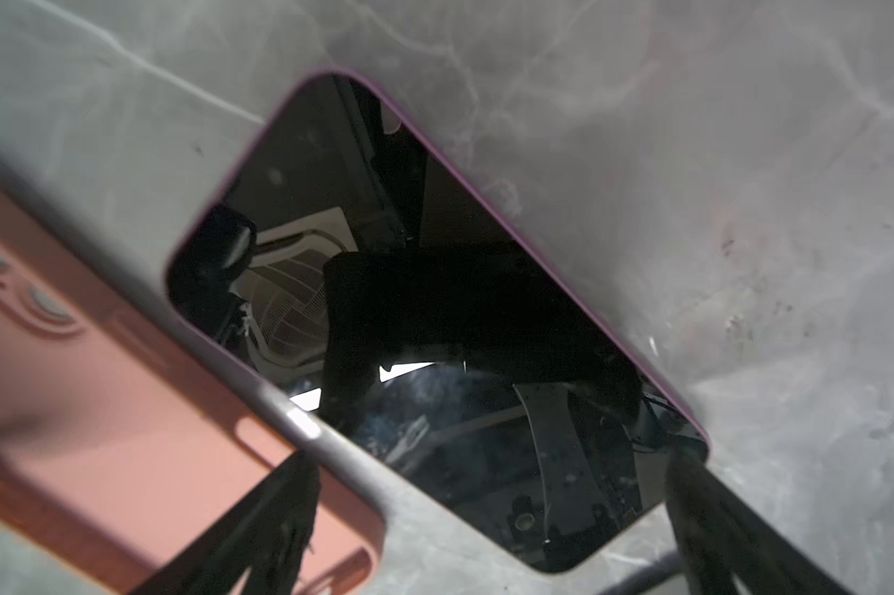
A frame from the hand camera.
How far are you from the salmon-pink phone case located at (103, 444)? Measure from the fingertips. 11.5 cm
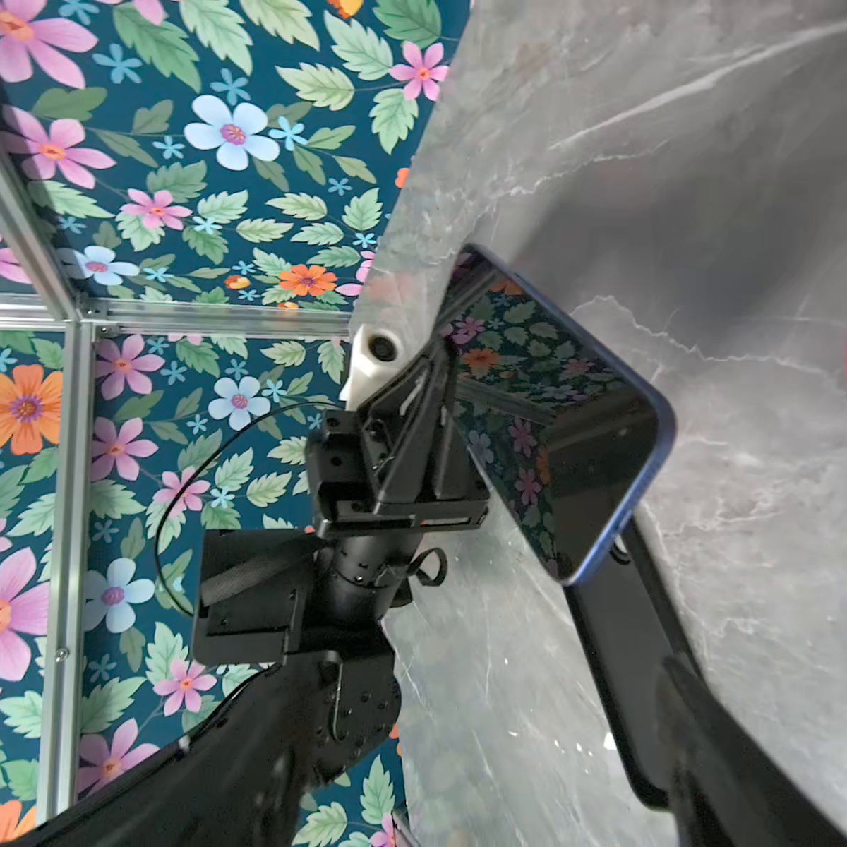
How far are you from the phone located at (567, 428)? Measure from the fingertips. 9.1 cm
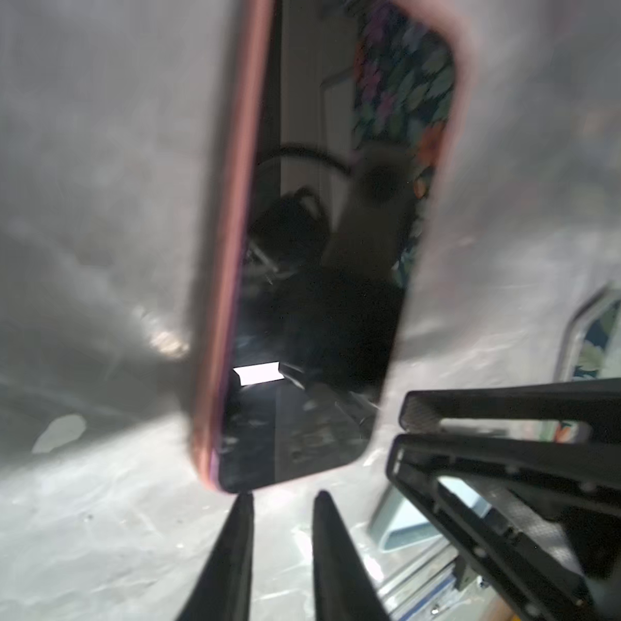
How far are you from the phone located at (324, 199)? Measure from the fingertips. 8.6 cm
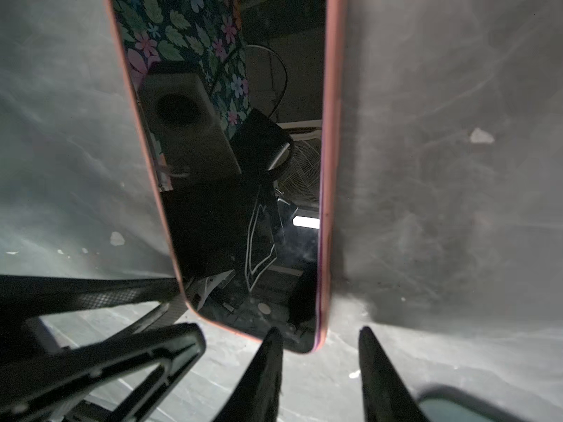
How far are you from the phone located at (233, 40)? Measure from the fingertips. 10.5 cm
